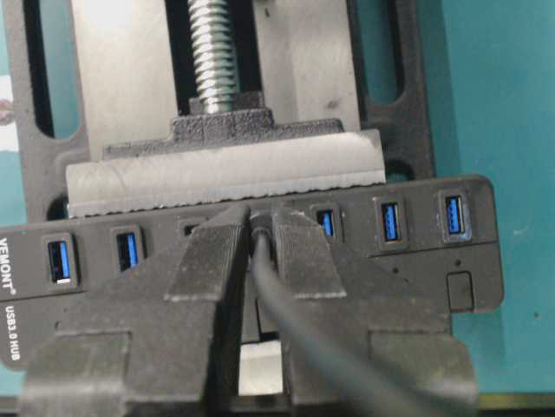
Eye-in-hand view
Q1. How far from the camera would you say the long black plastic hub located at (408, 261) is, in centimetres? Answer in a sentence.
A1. The long black plastic hub located at (408, 261) sits 17.6 centimetres from the camera.

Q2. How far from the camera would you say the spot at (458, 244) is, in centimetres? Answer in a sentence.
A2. The spot at (458, 244) sits 17.3 centimetres from the camera.

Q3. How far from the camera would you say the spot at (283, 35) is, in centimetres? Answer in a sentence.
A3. The spot at (283, 35) sits 18.4 centimetres from the camera.

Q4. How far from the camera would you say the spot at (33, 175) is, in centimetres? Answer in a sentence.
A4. The spot at (33, 175) sits 19.6 centimetres from the camera.

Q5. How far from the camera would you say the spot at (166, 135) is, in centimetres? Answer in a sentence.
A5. The spot at (166, 135) sits 17.5 centimetres from the camera.

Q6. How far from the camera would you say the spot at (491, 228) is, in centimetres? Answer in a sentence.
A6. The spot at (491, 228) sits 17.3 centimetres from the camera.

